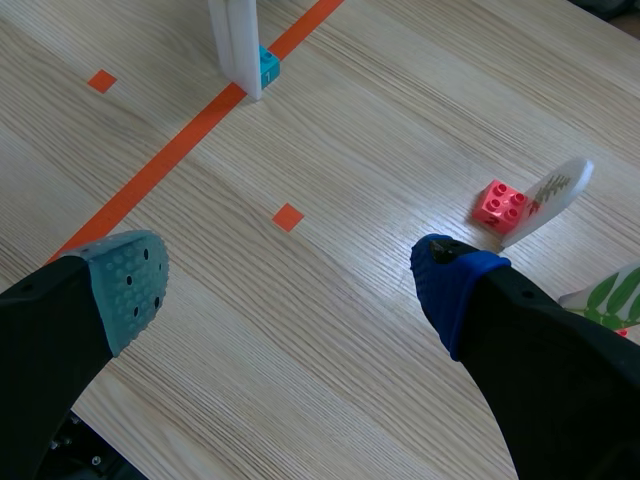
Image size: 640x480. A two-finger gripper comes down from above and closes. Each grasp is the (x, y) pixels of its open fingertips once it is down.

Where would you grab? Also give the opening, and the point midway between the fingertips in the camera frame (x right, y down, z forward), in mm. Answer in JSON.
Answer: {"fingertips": [[530, 178], [584, 193]], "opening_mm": 42, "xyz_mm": [169, -38, 283]}

